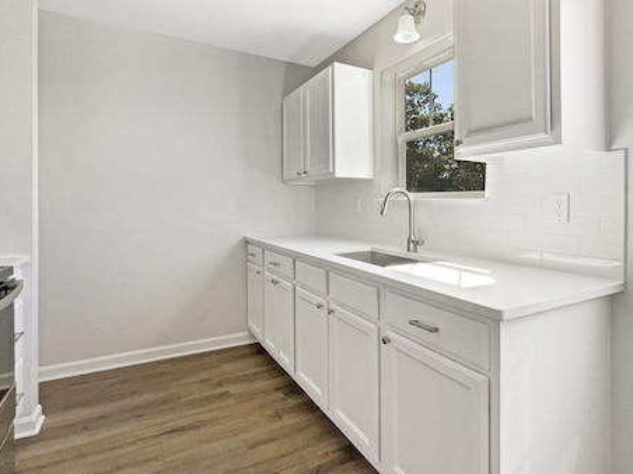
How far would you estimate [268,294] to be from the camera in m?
2.98

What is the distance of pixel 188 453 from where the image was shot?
206cm

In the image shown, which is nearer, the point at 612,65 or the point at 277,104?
the point at 612,65

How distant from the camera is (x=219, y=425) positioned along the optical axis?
230 centimetres

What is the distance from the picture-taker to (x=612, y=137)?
1.35 m

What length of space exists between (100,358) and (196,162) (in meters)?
1.59

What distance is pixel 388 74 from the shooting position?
279 centimetres

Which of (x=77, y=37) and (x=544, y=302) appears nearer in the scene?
(x=544, y=302)

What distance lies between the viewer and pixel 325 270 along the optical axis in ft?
6.83

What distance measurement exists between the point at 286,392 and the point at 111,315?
145cm

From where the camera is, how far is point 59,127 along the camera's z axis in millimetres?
2975

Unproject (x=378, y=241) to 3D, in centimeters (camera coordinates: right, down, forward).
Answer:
(46, 3, 285)

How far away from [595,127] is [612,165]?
16 centimetres

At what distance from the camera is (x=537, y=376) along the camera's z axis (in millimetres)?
1173

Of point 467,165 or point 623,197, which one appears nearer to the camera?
point 623,197

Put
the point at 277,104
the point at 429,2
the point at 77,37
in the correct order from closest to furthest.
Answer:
the point at 429,2, the point at 77,37, the point at 277,104

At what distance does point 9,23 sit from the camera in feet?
7.25

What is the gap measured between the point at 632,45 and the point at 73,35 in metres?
3.32

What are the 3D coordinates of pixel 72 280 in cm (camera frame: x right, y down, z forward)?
(-166, 29, 305)

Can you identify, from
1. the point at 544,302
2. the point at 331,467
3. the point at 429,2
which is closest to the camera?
the point at 544,302

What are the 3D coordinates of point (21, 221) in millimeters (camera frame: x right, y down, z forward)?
(-1498, -85, 2290)

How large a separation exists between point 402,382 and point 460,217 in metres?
0.99

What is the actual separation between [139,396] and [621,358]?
8.64 feet
